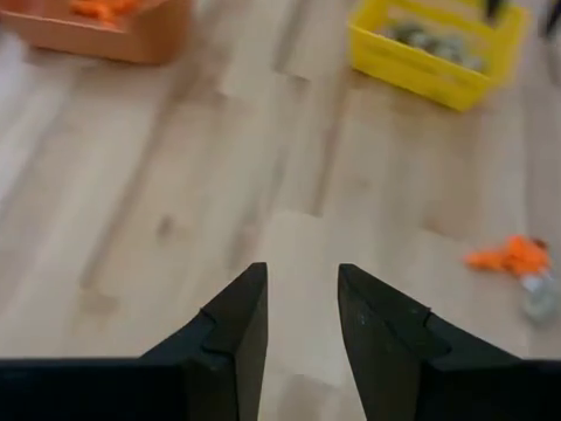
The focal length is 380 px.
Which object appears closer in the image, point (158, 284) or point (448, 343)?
point (448, 343)

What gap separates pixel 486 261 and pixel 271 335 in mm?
186

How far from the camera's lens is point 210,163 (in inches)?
13.77

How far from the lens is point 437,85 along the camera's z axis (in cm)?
37.2

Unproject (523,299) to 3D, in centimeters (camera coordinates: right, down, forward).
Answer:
(19.5, 7.2, 30.8)

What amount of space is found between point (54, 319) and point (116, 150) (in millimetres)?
158

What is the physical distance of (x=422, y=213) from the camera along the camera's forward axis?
0.34 meters

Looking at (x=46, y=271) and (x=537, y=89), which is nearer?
(x=46, y=271)

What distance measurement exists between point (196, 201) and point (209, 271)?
0.07 meters

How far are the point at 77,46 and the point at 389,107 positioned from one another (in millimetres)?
324

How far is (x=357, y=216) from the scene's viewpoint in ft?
1.09

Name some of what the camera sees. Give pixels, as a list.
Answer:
- yellow bin (433,53)

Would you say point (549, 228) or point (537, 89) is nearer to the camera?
point (549, 228)

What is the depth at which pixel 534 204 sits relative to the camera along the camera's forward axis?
34.6cm

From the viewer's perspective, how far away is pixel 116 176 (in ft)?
1.11

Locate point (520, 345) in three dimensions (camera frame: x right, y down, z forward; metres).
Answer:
(0.184, 0.104, 0.292)

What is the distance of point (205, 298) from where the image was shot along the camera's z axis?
296mm

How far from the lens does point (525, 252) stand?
310 millimetres
